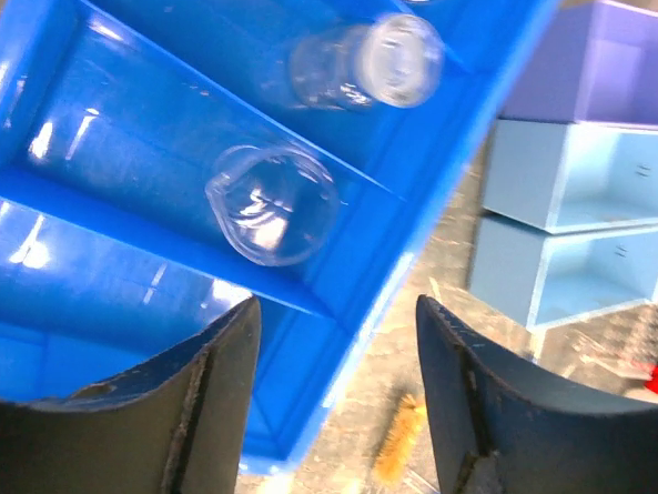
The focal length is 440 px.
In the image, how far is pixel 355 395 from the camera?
1.210ft

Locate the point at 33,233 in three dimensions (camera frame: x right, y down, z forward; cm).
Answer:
(-15.5, -0.7, 23.2)

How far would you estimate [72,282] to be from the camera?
9.73 inches

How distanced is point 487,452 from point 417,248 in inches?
6.48

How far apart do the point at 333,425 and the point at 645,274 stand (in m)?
0.317

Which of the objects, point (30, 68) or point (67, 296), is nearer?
point (30, 68)

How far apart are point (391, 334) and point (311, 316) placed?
11.3 cm

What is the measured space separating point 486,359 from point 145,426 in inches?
2.54

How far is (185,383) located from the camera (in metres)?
0.082

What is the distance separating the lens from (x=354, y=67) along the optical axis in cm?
19.9

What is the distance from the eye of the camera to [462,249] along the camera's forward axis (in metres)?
0.368

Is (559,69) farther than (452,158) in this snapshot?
Yes

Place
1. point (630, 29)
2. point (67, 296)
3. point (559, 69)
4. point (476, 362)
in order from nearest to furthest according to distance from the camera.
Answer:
point (476, 362) < point (67, 296) < point (559, 69) < point (630, 29)

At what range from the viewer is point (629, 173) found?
1.292 ft

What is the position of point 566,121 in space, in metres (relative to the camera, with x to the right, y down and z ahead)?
(0.158, -0.083, 0.282)

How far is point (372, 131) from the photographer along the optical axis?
29.3 centimetres

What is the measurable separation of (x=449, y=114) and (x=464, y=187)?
0.116m

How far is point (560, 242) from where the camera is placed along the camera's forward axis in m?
0.307

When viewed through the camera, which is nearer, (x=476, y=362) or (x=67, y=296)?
(x=476, y=362)

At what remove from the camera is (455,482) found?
3.95 inches

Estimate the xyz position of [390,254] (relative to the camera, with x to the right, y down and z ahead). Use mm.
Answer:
(34, 4, 241)

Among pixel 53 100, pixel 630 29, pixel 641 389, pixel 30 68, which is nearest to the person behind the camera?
pixel 30 68
